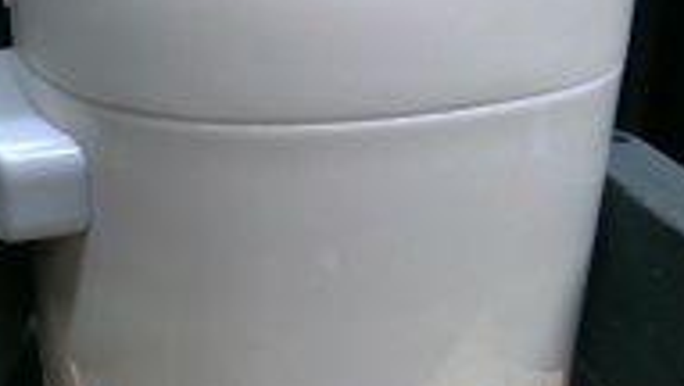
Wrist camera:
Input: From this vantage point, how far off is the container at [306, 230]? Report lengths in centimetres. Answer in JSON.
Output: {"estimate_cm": 6.7}
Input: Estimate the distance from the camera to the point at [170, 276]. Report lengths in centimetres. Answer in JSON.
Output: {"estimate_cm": 6.9}
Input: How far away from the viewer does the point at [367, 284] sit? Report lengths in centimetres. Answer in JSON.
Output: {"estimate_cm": 7.0}
